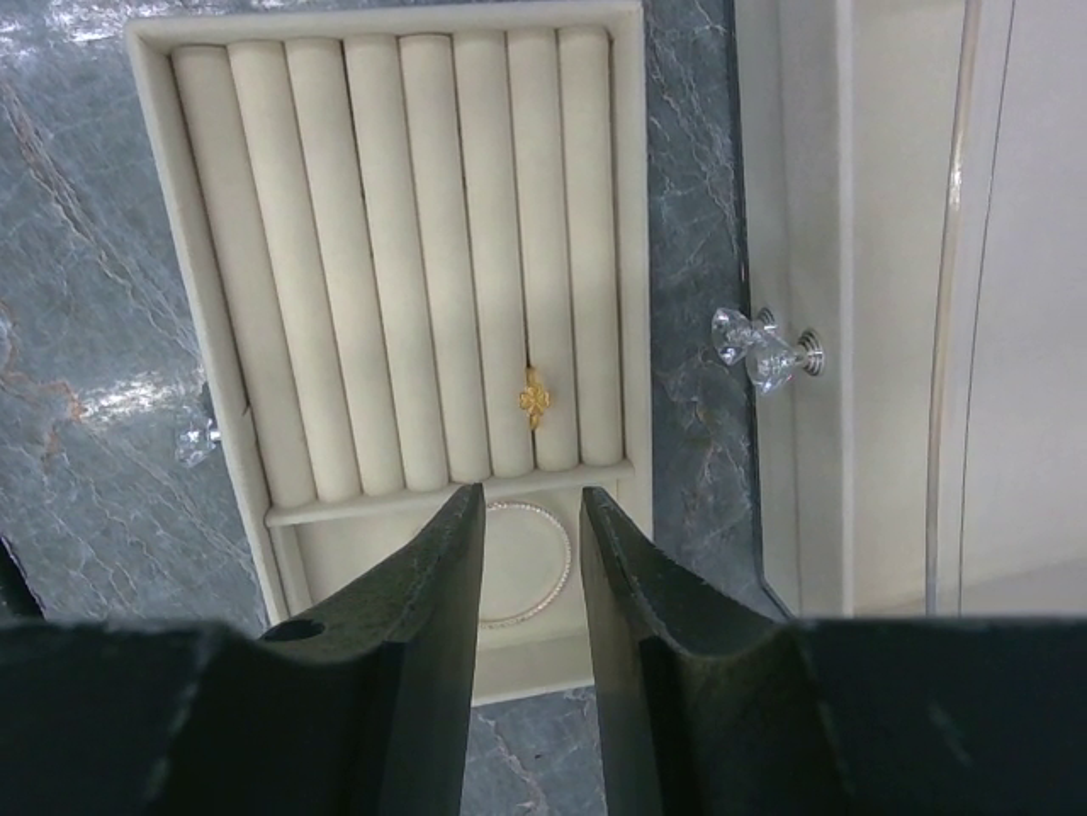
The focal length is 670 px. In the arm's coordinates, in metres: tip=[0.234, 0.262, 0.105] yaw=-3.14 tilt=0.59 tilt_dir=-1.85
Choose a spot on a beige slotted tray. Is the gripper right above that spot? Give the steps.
Beige slotted tray: pixel (152, 33)
Going straight down, the gripper lands at: (491, 401)
Gap right in the picture ≈ -0.083 m
Gap up in the picture ≈ 0.105 m
Picture right, in the arm's axes = (cos(yaw), sin(yaw)) = (cos(-3.14), sin(-3.14)) = (-1.000, -0.002)
Picture up, in the arm's axes = (-sin(yaw), cos(yaw)) = (0.002, -1.000)
Move = gap right × picture right + gap up × picture up = -0.083 × (-1.000, -0.002) + 0.105 × (0.002, -1.000) = (0.083, -0.105) m
Goal = tip + move = (0.234, 0.262) + (0.083, -0.105) = (0.317, 0.157) m
Distance to move = √(0.083² + (-0.105)²) = 0.134 m
Lined up (within 0.02 m)? 0.134 ≥ 0.02, so no
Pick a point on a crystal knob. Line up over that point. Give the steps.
Crystal knob: pixel (768, 349)
Going straight down, the gripper lands at: (491, 401)
Gap right in the picture ≈ 0.076 m
Gap up in the picture ≈ 0.024 m
Picture right, in the arm's axes = (cos(yaw), sin(yaw)) = (cos(-3.14), sin(-3.14)) = (-1.000, -0.002)
Picture up, in the arm's axes = (-sin(yaw), cos(yaw)) = (0.002, -1.000)
Move = gap right × picture right + gap up × picture up = 0.076 × (-1.000, -0.002) + 0.024 × (0.002, -1.000) = (-0.076, -0.024) m
Goal = tip + move = (0.234, 0.262) + (-0.076, -0.024) = (0.158, 0.238) m
Distance to move = √((-0.076)² + (-0.024)²) = 0.080 m
Lined up to begin with (within 0.02 m)? 0.080 ≥ 0.02, so no
